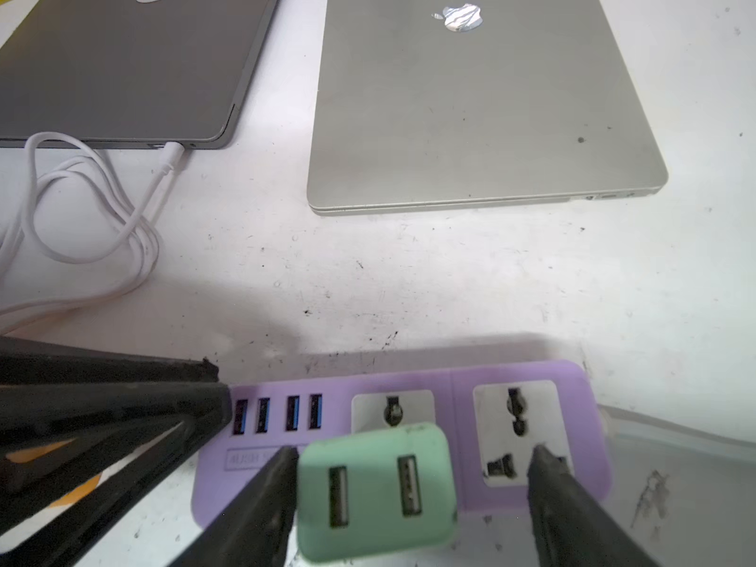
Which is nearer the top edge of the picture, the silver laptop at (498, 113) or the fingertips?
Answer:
the silver laptop at (498, 113)
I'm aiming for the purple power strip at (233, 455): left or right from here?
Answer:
left
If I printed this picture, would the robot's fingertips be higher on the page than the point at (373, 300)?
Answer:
no
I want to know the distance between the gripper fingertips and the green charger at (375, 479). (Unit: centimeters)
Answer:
approximately 2 centimeters
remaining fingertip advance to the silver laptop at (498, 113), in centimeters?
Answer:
approximately 17 centimeters
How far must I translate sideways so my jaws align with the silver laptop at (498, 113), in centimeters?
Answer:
right: 6 centimeters
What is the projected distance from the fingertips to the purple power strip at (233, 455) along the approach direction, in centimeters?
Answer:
approximately 2 centimeters
